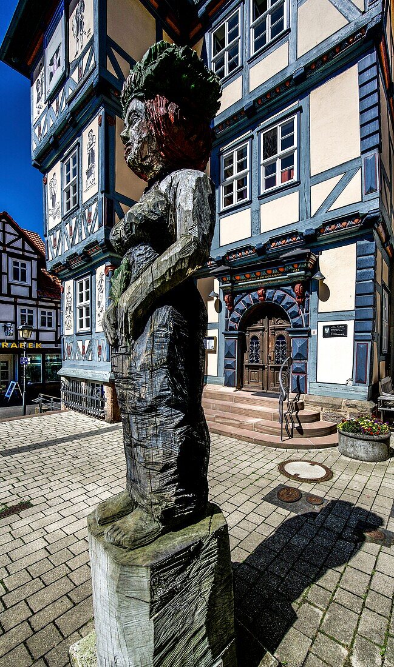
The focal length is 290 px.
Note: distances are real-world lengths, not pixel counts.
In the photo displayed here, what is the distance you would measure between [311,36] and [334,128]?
8.43 ft

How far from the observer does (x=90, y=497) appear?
3791 millimetres

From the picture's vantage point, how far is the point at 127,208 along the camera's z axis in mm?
8703

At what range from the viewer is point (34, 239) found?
19359mm

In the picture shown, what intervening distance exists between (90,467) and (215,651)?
3.87m

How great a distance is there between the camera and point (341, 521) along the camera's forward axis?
3217mm

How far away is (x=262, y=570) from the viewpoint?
8.18 feet

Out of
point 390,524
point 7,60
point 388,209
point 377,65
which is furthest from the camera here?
point 7,60

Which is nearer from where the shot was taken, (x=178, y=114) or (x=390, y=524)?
(x=178, y=114)

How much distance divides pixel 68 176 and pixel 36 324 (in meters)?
12.1

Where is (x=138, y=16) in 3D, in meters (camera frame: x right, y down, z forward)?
(-1.81, -9.75, 8.89)

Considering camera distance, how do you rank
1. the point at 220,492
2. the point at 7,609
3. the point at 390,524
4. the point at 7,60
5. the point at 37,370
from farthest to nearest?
1. the point at 37,370
2. the point at 7,60
3. the point at 220,492
4. the point at 390,524
5. the point at 7,609

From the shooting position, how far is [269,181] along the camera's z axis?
8492mm

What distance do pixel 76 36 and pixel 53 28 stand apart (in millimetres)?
2459

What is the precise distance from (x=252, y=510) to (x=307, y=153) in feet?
25.9

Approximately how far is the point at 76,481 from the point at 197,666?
11.3 feet

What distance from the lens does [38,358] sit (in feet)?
63.5

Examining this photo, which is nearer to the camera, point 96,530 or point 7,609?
point 96,530

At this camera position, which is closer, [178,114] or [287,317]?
[178,114]

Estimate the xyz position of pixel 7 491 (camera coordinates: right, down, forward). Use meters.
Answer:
(-2.65, 2.22, 4.05)

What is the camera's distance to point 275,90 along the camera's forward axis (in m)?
7.67

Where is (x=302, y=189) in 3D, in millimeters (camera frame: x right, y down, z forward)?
(2696, -3679, 7383)

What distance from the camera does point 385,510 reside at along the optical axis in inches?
134
